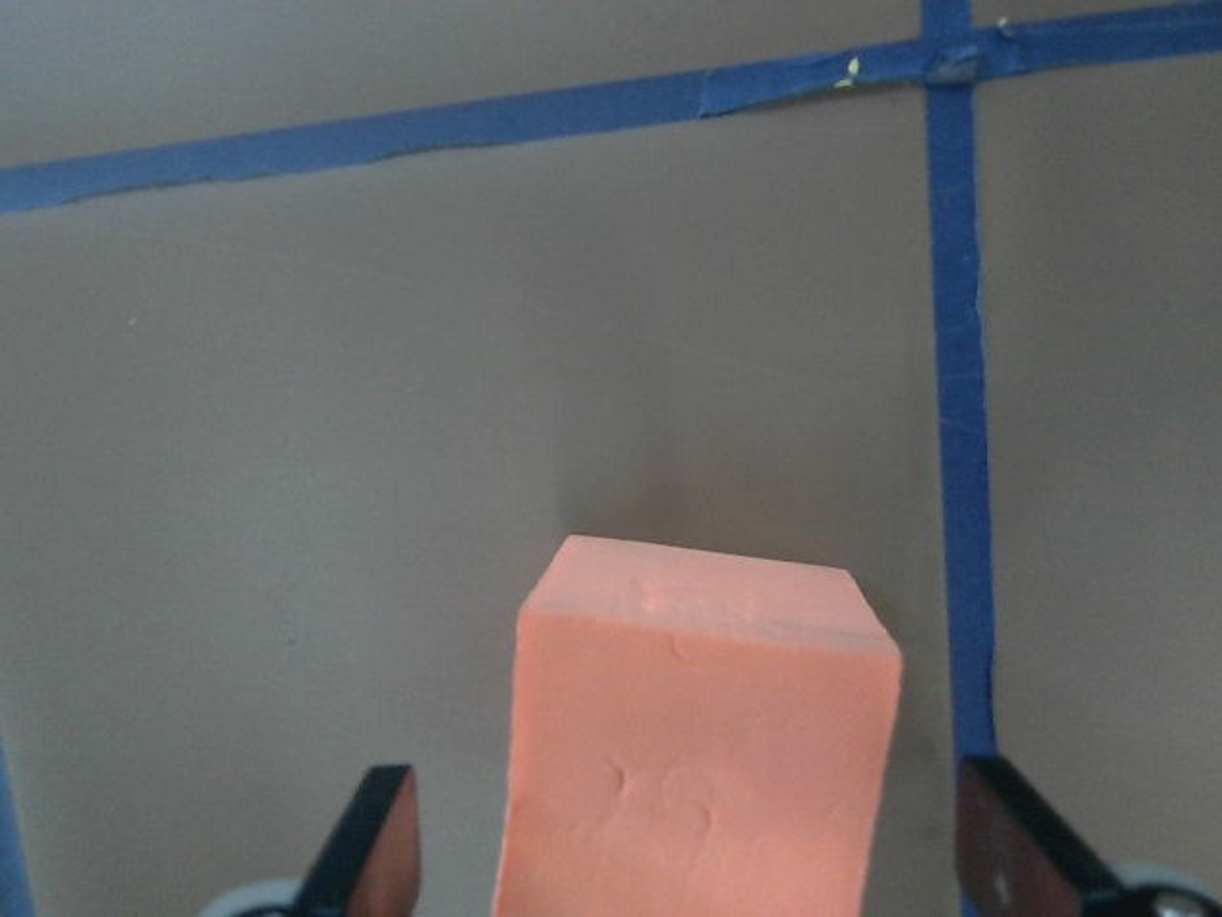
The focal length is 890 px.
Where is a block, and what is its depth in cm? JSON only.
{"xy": [707, 696], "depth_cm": 14.1}
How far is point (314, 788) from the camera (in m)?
0.215
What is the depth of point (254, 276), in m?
0.201
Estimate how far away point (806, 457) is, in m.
0.194
